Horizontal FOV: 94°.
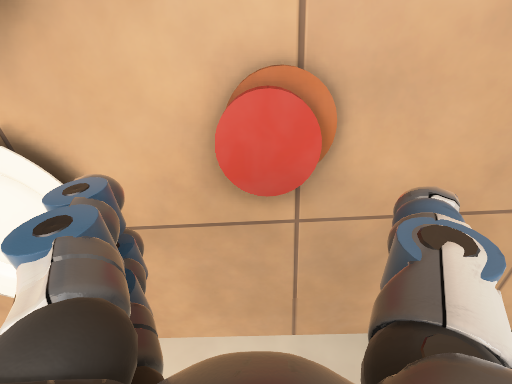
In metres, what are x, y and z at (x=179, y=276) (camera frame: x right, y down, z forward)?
(-0.097, 0.107, 0.302)

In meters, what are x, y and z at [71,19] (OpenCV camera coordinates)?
(-0.129, -0.120, 0.167)

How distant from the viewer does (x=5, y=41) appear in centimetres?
17.4

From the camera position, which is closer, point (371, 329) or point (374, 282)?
point (371, 329)

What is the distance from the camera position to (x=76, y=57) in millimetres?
179

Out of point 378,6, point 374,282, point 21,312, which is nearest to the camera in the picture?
point 21,312

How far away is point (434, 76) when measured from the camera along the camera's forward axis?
18.2 cm

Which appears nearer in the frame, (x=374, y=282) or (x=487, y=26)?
(x=487, y=26)

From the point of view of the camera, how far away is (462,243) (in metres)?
0.069

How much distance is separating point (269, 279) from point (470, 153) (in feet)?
0.799

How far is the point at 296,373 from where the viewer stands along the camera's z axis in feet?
0.110

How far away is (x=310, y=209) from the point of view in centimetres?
24.6

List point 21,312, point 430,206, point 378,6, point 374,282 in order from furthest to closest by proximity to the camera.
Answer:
point 374,282 > point 378,6 > point 430,206 > point 21,312

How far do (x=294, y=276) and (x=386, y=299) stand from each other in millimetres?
249

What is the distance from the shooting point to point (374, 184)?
0.755ft

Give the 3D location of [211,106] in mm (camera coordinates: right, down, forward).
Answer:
(-36, -70, 195)

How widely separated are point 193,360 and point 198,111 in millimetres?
578

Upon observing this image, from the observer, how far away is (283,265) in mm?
289

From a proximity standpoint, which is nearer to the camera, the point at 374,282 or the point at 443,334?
the point at 443,334

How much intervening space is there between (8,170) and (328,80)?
28.3 cm

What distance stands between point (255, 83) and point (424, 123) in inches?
5.73

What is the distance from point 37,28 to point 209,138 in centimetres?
13.9

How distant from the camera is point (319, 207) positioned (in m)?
0.245
